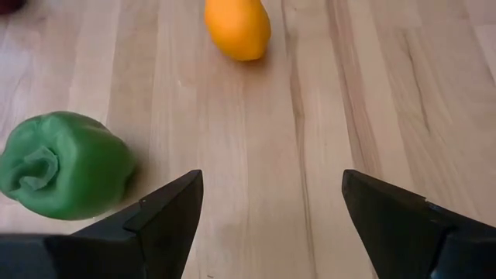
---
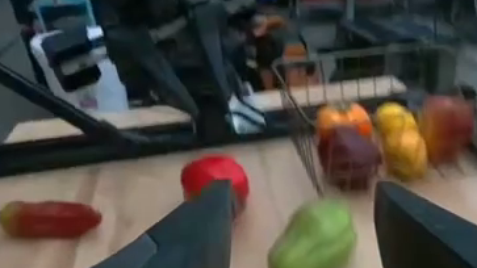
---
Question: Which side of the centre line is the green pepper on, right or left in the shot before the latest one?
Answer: left

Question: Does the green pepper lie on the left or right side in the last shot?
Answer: right

